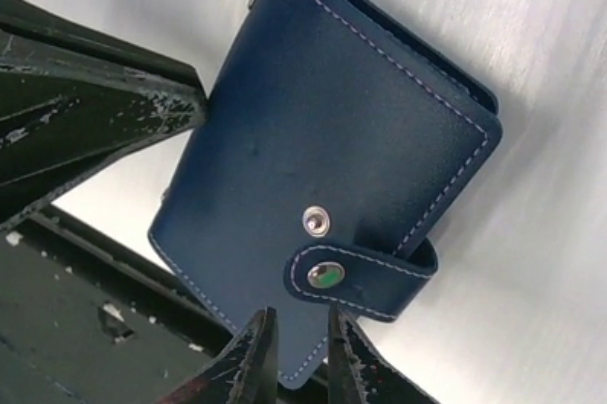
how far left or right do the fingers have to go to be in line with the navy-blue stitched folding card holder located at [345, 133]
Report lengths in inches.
Roughly 0.4in right.
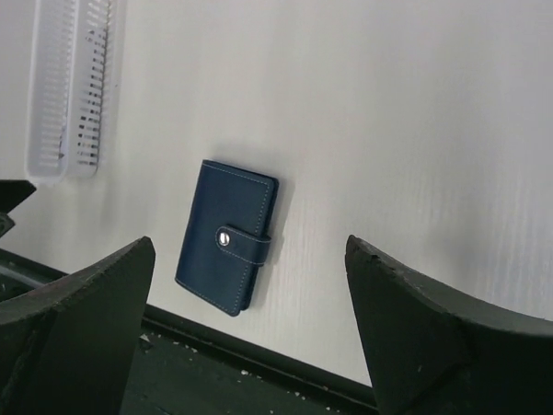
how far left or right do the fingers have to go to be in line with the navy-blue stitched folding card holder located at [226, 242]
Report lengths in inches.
Roughly 0.8in left.
